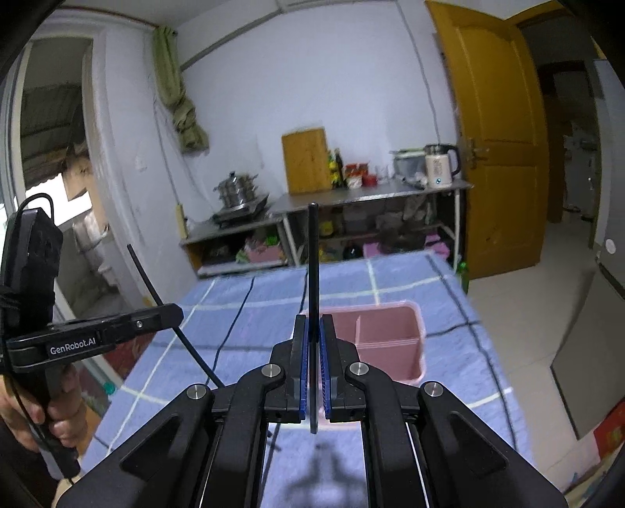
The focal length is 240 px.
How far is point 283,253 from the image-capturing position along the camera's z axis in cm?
142.3

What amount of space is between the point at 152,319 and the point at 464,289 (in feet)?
5.298

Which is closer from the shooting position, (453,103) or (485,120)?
(485,120)

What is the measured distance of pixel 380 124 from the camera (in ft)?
4.540

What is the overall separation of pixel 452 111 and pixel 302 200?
128.6 centimetres

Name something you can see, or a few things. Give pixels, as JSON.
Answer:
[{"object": "holder", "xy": [391, 336]}]

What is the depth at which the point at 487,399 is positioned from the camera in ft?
0.749

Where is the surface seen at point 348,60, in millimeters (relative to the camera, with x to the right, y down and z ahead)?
(256, -1374, 1184)

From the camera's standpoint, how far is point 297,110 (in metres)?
1.409

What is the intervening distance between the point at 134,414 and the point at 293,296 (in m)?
0.472

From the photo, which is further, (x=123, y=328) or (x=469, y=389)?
(x=469, y=389)

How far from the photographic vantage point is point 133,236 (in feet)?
3.617

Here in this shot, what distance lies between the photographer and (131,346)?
1528mm

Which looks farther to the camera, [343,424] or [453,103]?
[453,103]

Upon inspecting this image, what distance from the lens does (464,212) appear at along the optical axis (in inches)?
50.75

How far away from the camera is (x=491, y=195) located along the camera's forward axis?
115.3cm

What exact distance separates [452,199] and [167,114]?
202.6cm

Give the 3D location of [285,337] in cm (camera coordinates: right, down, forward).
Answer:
(-5.1, 14.8, 46.2)
